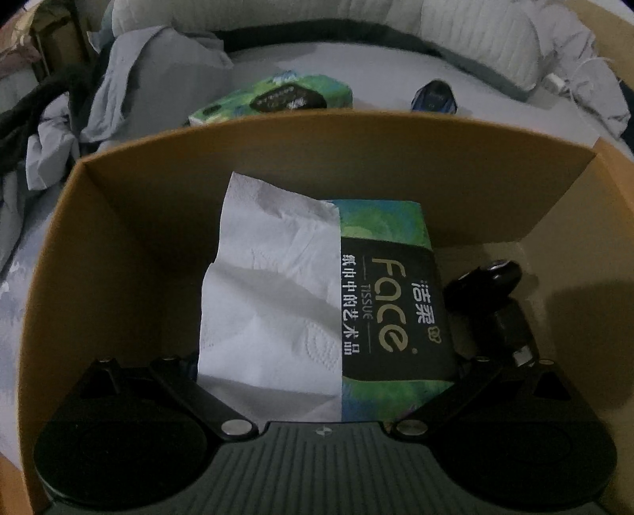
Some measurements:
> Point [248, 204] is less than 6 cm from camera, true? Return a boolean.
False
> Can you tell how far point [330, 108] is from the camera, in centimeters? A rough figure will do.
24 cm
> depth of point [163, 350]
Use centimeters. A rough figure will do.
16 cm
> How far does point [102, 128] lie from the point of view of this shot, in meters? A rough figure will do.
0.20 m
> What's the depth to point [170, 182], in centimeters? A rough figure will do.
12 cm
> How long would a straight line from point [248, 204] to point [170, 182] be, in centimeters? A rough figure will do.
4 cm
